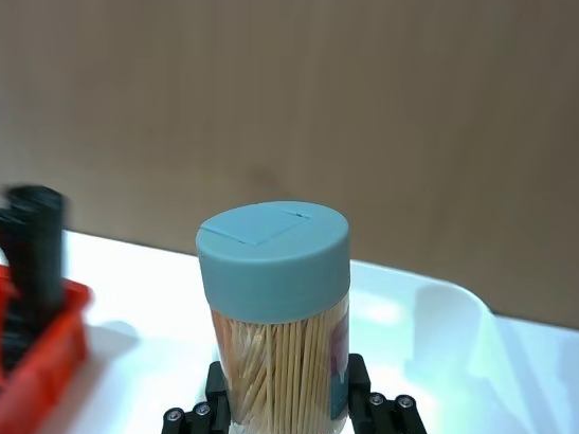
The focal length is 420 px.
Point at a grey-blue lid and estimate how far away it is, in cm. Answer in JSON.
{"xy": [273, 257], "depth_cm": 10.7}
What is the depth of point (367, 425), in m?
0.134
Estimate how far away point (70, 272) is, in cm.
48.0
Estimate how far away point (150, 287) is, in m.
0.474
